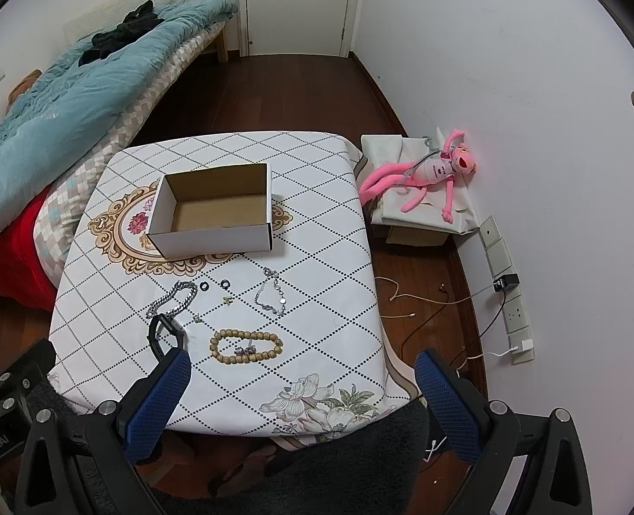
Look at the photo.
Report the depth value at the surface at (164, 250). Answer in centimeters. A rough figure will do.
The surface at (164, 250) sits about 36 cm away.
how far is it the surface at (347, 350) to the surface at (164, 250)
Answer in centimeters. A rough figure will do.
My estimate is 30 cm.
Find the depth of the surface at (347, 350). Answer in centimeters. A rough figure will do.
Looks like 34 cm.
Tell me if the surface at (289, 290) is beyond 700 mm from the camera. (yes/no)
no
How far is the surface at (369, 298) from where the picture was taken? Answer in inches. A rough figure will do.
I'd estimate 15 in.
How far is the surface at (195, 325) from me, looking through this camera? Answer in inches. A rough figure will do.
I'd estimate 13 in.
